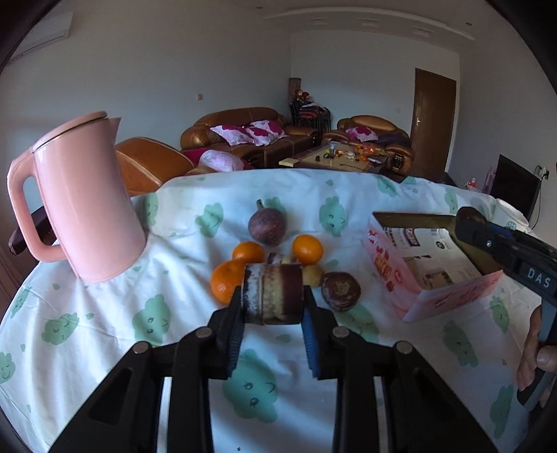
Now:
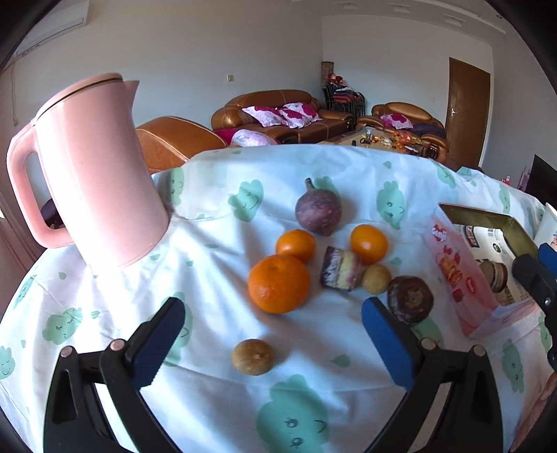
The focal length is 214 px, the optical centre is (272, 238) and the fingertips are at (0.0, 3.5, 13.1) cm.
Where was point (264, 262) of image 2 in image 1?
[222, 266]
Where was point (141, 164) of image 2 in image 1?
[123, 192]
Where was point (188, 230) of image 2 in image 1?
[163, 246]
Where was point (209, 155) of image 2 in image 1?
[178, 181]
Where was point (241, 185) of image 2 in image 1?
[205, 208]
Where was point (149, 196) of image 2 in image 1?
[130, 217]
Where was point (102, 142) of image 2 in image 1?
[94, 173]
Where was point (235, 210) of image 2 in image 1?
[201, 228]
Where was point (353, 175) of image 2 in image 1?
[298, 194]
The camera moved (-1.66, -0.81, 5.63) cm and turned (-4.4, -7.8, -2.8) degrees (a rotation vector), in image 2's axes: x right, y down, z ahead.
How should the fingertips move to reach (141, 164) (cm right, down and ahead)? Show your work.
Match in image 1: (123, 192)
Lens distortion: too large to triangulate
Depth by eye ≈ 20.7 cm
Right of the camera ≈ -15.5 cm
Down from the camera ≈ -8.7 cm
From the fingertips = (right, down, depth) - fingertips = (-15.5, -8.7, 20.7) - (0.0, 3.5, 13.1) = (-15.5, -12.2, 7.6) cm
Would closing now pinch that exact spot? no
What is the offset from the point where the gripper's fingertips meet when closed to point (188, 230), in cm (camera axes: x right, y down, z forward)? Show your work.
Match in image 1: (163, 246)
Lens distortion: too large to triangulate
Depth by eye ≈ 23.7 cm
Right of the camera ≈ -9.9 cm
Down from the camera ≈ -0.9 cm
From the fingertips = (right, down, depth) - fingertips = (-9.9, -0.9, 23.7) - (0.0, 3.5, 13.1) = (-9.9, -4.4, 10.6) cm
Would closing now pinch that exact spot? no
